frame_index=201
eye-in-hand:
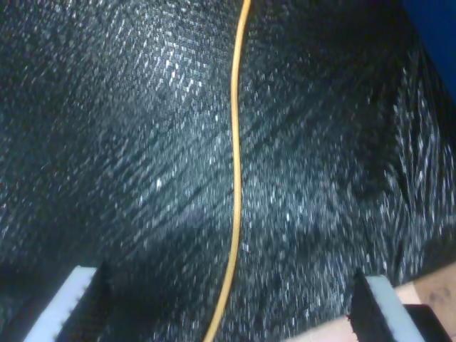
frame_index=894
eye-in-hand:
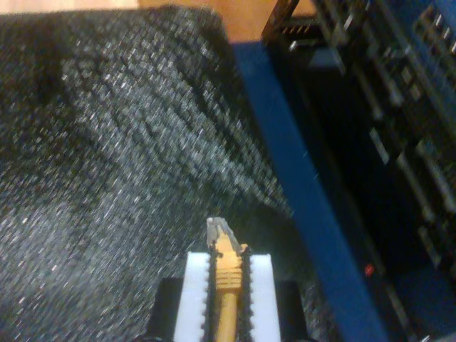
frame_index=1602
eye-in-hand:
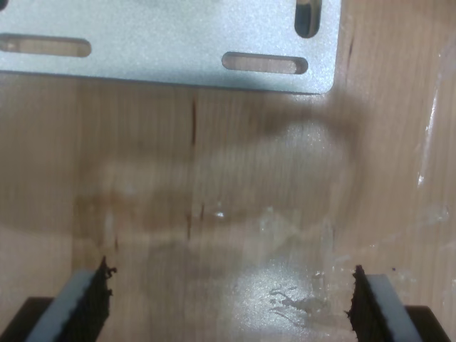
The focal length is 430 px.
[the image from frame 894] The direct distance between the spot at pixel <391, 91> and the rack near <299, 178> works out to 18 centimetres.
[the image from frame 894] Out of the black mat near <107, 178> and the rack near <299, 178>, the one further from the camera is the rack.
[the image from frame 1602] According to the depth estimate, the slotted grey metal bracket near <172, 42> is 15 centimetres from the camera.
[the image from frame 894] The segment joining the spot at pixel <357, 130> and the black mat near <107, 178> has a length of 31 centimetres.
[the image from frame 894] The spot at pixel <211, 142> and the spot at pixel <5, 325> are 26 centimetres apart.
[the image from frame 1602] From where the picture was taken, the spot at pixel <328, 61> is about 16 centimetres away.
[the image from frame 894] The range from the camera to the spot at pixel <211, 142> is 49 centimetres.
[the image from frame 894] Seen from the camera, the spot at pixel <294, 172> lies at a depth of 55 centimetres.
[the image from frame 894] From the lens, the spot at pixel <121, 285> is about 41 centimetres away.
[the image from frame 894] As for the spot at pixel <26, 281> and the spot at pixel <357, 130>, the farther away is the spot at pixel <357, 130>.
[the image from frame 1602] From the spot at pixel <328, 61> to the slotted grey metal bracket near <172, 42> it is 6 centimetres.
